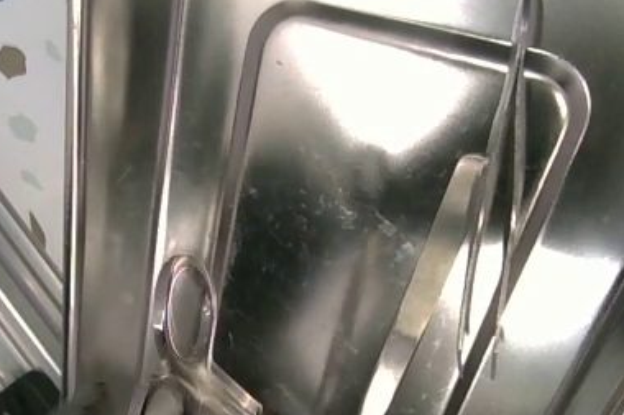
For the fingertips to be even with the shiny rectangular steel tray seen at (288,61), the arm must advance 10 cm.
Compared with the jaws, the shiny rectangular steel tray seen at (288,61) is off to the right.
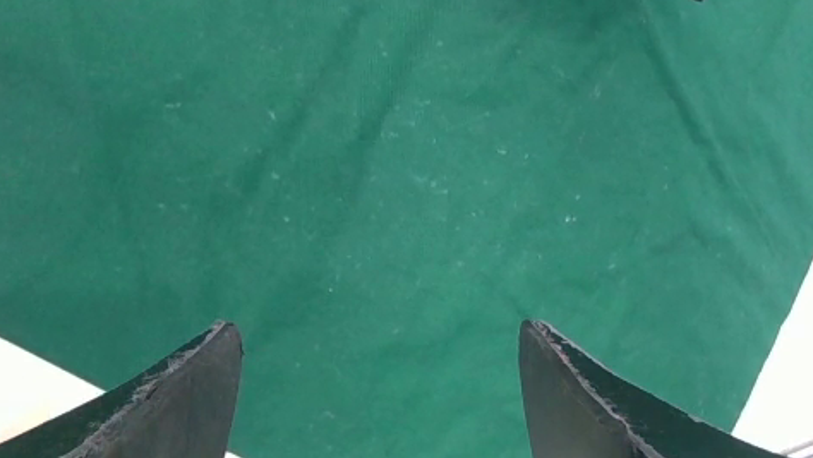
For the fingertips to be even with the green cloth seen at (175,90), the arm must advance 11 cm.
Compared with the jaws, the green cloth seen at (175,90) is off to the left.
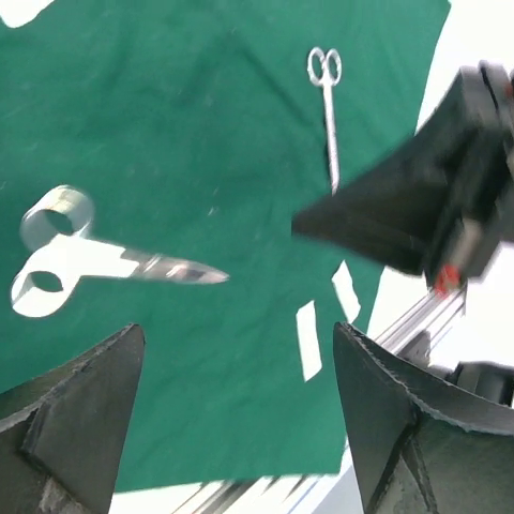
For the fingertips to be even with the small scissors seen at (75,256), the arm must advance 6 cm.
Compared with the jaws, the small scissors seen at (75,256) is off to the left.
